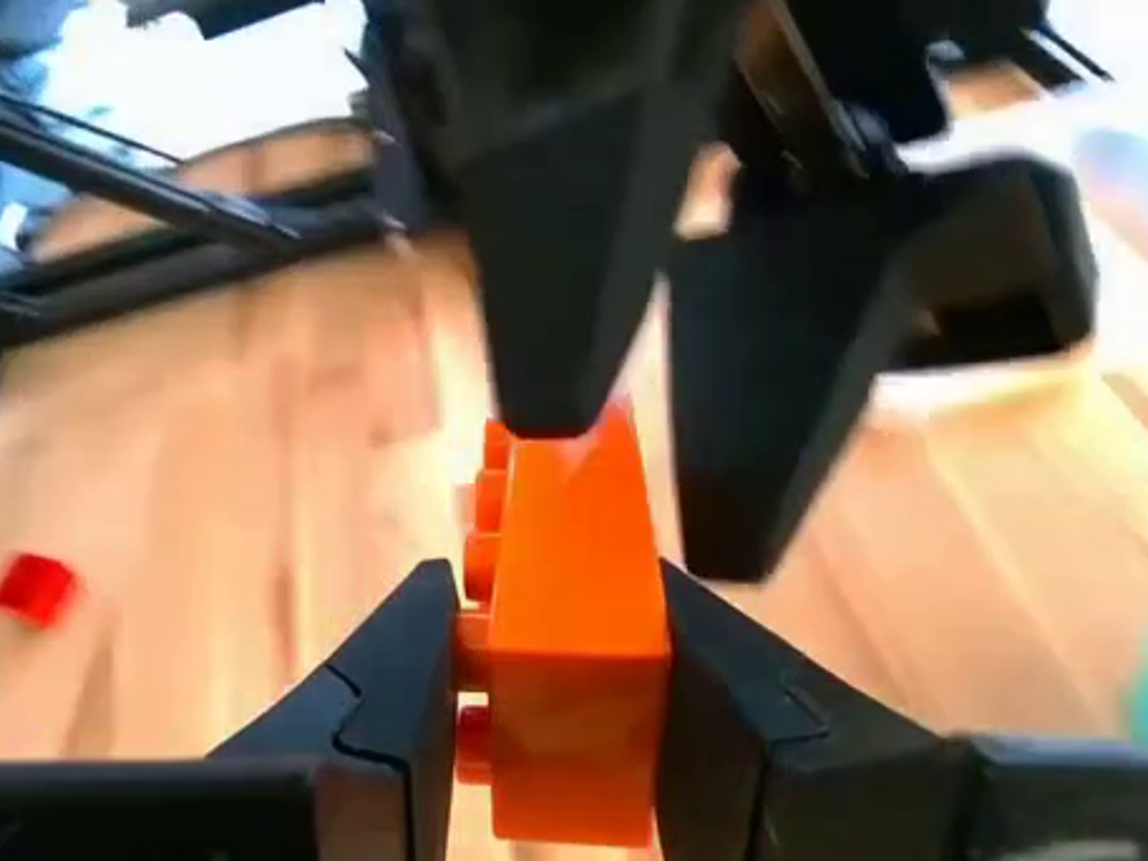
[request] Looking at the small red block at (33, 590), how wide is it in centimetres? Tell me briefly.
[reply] Roughly 3.6 cm.
